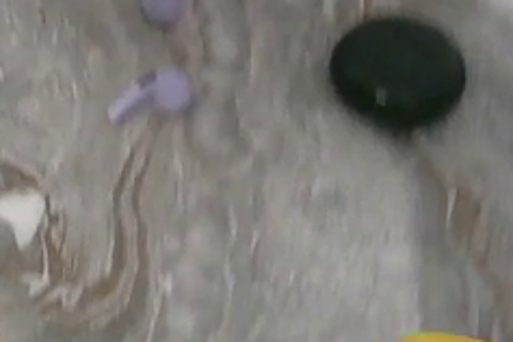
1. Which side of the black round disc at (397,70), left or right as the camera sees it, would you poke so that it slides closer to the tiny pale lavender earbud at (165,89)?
right
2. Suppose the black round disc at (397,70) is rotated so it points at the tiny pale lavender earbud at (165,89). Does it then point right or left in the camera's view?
left
